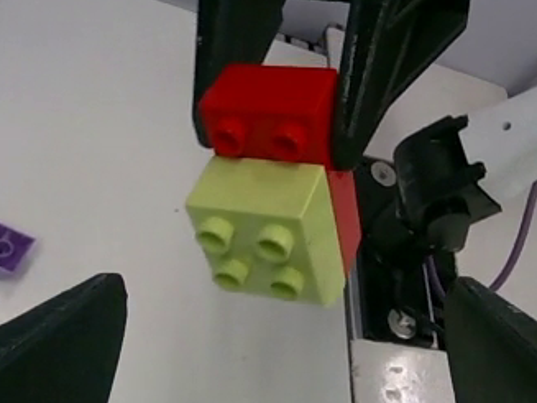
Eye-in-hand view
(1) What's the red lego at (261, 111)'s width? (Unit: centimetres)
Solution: Approx. 3.3 centimetres.
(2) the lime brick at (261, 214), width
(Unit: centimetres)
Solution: Approx. 3.8 centimetres.
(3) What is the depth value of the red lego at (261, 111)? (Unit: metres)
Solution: Approx. 0.154 metres.
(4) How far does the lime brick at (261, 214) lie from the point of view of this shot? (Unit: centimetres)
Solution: Approx. 15.1 centimetres.
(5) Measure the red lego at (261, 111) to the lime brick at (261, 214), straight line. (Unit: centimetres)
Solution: Approx. 2.5 centimetres.
